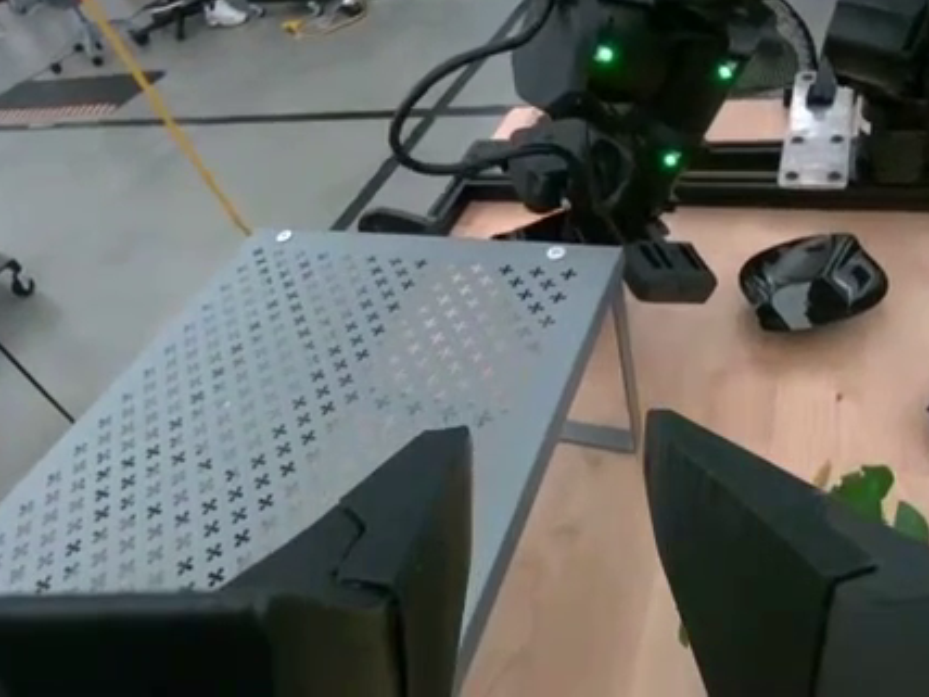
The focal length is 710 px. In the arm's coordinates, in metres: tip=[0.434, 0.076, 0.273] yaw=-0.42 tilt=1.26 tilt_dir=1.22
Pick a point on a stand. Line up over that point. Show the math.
Stand: at (309, 415)
Where the gripper would land: below the image
Gap right in the image ≈ -0.113 m
Gap up in the image ≈ 0.133 m
Image right, in the arm's axes = (cos(yaw), sin(yaw)) = (cos(-0.42), sin(-0.42)) = (0.913, -0.408)
Image up, in the arm's axes = (-sin(yaw), cos(yaw)) = (0.408, 0.913)
Move = gap right · image right + gap up · image up = -0.113 · (0.913, -0.408) + 0.133 · (0.408, 0.913) = (-0.049, 0.168) m
Goal = tip + move = (0.434, 0.076) + (-0.049, 0.168) = (0.385, 0.244) m
Length of the move = √((-0.049)² + 0.168²) = 0.175 m
Already lined up (within 0.02 m)? 0.175 ≥ 0.02, so no
